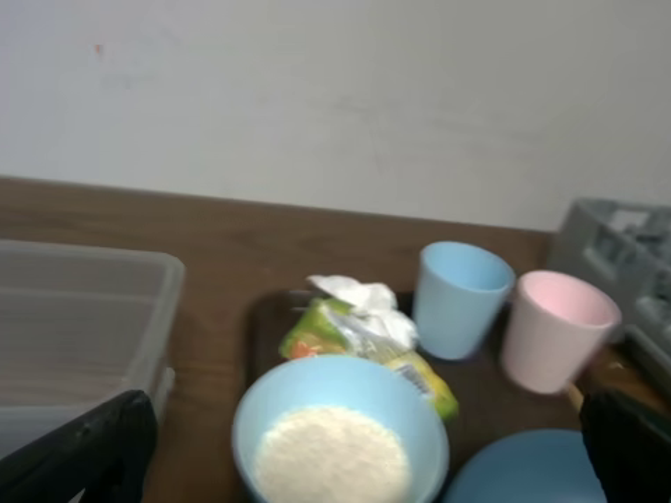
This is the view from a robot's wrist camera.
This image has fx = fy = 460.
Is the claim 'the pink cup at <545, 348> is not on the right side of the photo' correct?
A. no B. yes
A
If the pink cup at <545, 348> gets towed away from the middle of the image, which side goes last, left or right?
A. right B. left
B
